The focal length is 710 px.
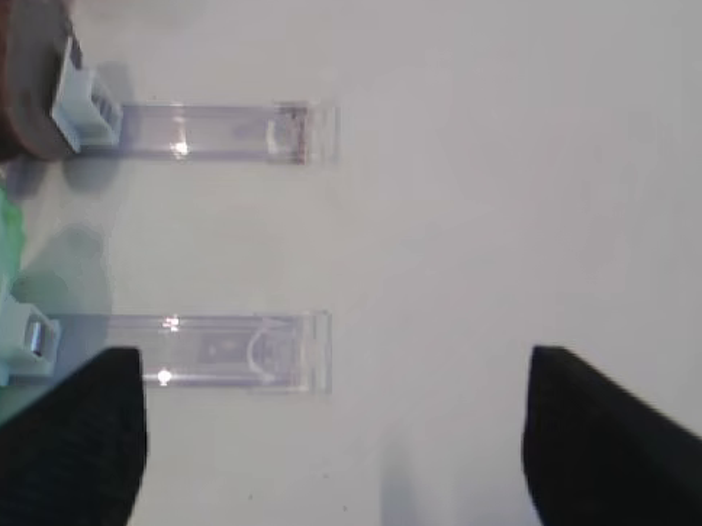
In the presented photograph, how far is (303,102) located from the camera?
1.302 ft

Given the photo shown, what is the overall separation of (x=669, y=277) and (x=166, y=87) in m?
0.287

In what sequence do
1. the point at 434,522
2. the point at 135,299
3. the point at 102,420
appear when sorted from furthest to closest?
the point at 135,299, the point at 434,522, the point at 102,420

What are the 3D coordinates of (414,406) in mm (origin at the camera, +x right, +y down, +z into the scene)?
(29, 66, 328)

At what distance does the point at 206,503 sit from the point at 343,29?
0.273 meters

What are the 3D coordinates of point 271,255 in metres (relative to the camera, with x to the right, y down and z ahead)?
(-0.040, -0.004, 0.358)

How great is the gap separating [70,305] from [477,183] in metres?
0.216

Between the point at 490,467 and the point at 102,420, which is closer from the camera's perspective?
the point at 102,420

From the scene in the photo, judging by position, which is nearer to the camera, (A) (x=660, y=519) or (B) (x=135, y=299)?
(A) (x=660, y=519)

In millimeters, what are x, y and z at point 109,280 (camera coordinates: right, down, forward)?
(-121, 9, 352)

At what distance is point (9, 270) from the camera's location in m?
0.313

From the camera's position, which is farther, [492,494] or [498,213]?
[498,213]

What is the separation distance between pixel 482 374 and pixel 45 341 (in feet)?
0.661

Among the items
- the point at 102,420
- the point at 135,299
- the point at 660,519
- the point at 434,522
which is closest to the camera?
the point at 660,519

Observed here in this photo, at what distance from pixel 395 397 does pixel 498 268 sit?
0.276ft

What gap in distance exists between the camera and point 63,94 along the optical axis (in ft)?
1.119

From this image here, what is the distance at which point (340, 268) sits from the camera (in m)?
0.355

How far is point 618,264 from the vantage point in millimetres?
358

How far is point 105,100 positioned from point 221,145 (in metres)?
0.063

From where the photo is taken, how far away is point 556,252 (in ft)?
1.181

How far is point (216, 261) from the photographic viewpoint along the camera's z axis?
1.169ft

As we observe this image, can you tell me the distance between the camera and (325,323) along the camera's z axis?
343 mm

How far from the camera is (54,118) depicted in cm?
33.9
